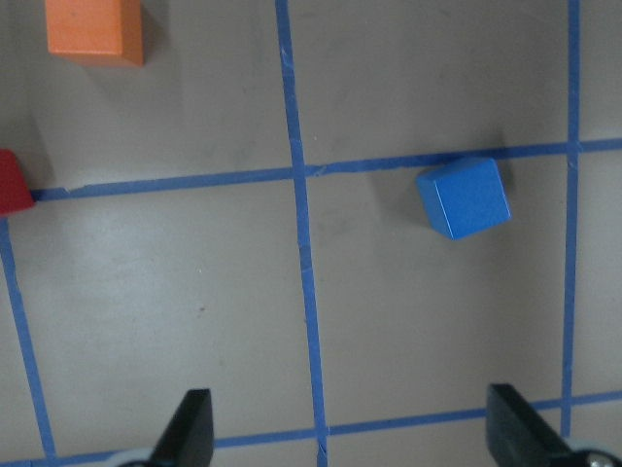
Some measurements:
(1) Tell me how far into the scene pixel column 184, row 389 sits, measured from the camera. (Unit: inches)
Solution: I'd say 15.9 in.
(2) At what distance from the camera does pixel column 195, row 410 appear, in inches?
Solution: Around 5.1 in.
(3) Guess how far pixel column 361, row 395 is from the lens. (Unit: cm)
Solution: 41.8 cm.
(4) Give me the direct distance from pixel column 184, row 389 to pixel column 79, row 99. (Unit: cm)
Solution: Approximately 25.8 cm.
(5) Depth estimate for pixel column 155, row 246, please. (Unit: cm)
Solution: About 37.8 cm from the camera.
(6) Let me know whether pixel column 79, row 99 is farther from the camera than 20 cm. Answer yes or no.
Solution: Yes
